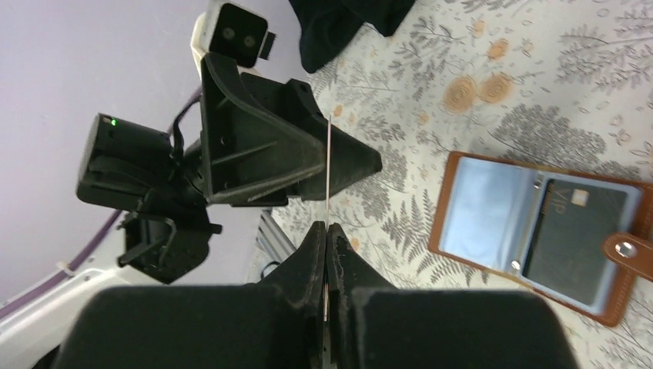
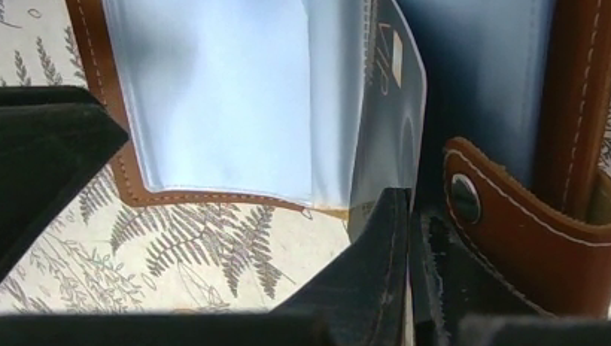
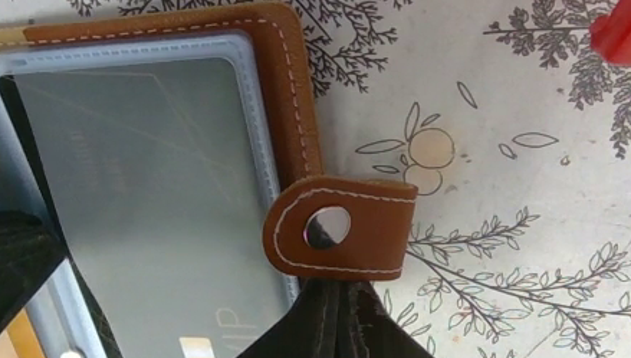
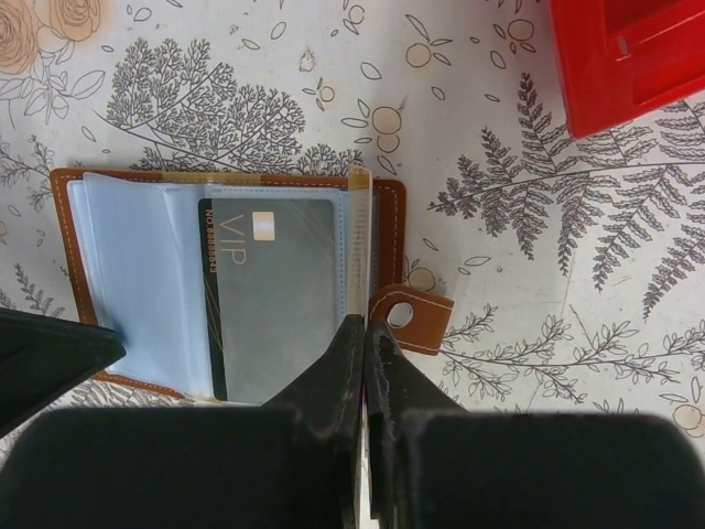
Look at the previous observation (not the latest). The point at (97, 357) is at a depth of 6.3 inches.
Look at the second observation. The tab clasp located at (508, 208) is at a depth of 4.0 inches.
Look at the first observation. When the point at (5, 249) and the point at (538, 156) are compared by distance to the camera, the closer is the point at (538, 156).
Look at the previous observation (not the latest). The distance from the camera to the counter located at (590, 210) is 5.4 inches.
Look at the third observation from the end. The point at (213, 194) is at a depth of 8.0 inches.
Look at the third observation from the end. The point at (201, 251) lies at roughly 10.1 inches from the camera.
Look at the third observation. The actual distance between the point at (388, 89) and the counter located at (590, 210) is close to 2.1 inches.
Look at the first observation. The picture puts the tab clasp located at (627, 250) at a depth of 8.4 inches.
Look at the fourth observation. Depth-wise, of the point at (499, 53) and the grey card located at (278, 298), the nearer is the point at (499, 53).
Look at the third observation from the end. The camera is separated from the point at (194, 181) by 7.8 inches.
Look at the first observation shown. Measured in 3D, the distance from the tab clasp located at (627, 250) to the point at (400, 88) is 11.7 inches.
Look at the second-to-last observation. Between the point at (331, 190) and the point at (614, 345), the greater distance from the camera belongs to the point at (614, 345).
